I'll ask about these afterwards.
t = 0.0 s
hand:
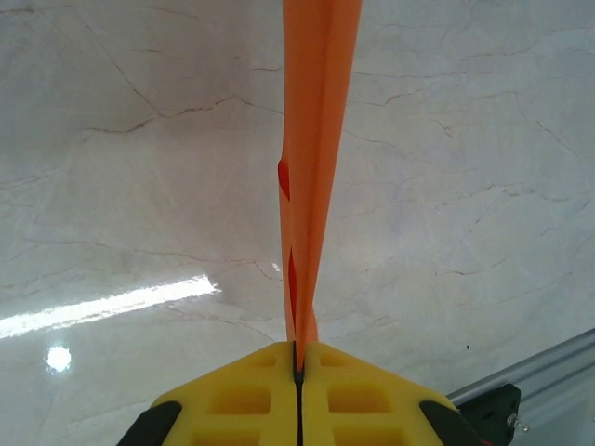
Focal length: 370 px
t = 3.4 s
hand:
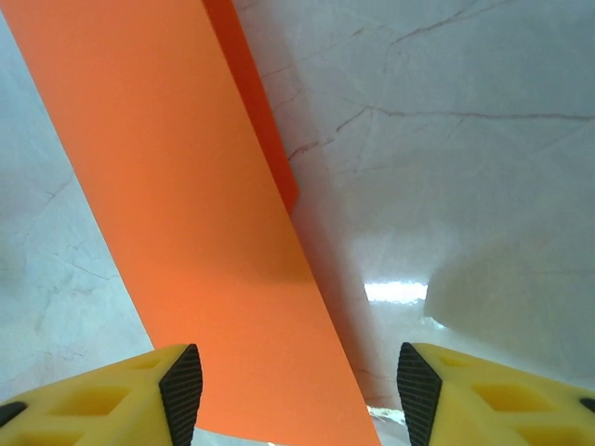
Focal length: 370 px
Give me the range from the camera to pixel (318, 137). roughly 10.0 cm
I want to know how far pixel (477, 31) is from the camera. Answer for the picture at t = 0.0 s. roughly 22.8 cm
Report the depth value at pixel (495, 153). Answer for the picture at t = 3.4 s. roughly 8.0 cm
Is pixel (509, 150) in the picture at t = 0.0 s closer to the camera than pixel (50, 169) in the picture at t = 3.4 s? no
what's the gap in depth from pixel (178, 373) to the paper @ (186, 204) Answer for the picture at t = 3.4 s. roughly 4.8 cm
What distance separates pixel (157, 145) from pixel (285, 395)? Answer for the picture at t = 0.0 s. roughly 13.6 cm
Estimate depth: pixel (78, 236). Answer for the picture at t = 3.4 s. roughly 18.6 cm
